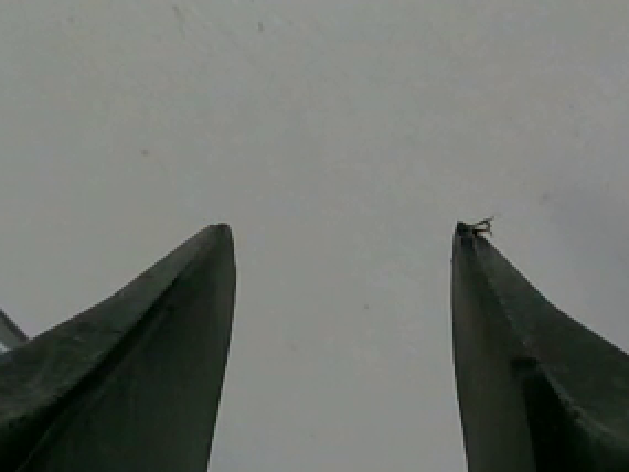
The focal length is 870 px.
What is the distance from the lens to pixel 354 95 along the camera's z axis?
30.2cm

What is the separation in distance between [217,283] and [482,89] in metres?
0.169

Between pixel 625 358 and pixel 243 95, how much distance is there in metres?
0.249

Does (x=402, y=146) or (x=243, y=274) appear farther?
(x=243, y=274)

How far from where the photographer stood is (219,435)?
409mm

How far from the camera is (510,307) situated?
0.106m

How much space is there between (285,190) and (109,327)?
23.3 cm

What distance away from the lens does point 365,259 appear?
33.1 centimetres

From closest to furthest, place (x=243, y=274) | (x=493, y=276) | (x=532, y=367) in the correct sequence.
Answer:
(x=532, y=367) → (x=493, y=276) → (x=243, y=274)

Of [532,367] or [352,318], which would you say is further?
[352,318]

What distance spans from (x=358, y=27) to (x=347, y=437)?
176mm

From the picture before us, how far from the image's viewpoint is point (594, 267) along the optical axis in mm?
291

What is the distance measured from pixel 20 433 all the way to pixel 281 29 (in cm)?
25.1

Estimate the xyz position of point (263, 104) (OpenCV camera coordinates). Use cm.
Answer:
(-1.8, -4.9, 32.0)

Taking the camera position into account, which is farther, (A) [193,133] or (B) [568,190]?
(A) [193,133]

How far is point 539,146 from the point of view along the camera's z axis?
0.280m

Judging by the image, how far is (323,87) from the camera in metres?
0.306

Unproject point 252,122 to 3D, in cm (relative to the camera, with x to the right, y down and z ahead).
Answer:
(-2.3, -4.3, 32.6)

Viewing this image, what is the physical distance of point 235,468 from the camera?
41.4cm

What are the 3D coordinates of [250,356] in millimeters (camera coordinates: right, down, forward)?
(-27, 50, 379)

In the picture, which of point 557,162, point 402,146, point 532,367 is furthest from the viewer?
point 402,146

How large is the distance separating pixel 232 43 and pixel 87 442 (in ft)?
0.824

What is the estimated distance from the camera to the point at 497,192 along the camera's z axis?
294 mm
